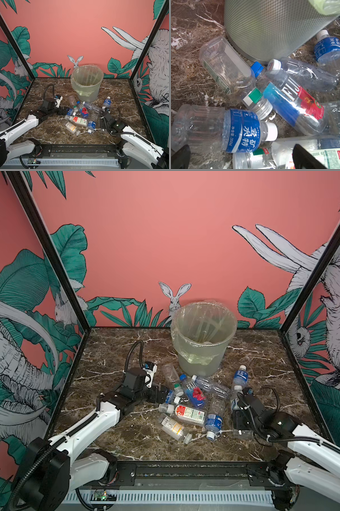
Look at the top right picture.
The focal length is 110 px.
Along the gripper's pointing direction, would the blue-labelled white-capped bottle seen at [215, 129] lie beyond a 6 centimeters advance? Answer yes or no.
no
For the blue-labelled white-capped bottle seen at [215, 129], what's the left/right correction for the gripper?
left by 3.3 centimeters
